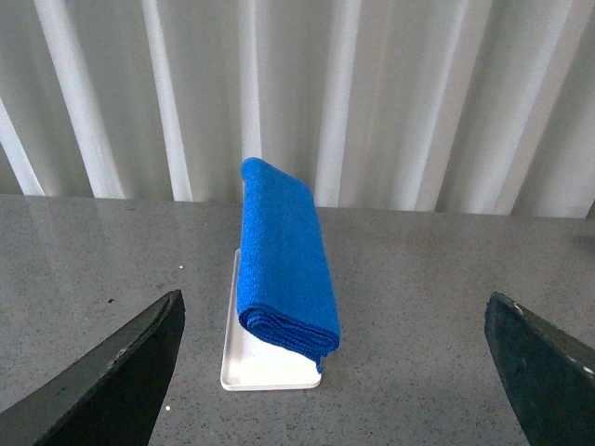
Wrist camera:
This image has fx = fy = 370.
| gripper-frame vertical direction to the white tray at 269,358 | down |
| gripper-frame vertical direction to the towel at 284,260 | down |
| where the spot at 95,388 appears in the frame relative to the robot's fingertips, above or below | below |
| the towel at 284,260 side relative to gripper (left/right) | left |
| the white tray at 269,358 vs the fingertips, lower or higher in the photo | lower |
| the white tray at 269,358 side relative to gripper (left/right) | left |
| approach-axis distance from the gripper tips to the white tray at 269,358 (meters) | 0.217 |
